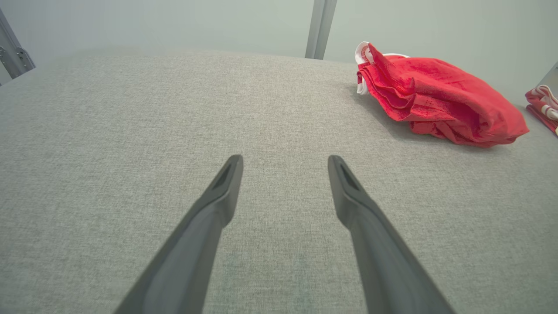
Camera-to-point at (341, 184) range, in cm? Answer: 9.1cm
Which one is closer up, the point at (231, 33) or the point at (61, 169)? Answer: the point at (61, 169)
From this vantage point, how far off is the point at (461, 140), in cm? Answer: 24.7cm
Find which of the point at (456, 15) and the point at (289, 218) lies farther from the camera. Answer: the point at (456, 15)
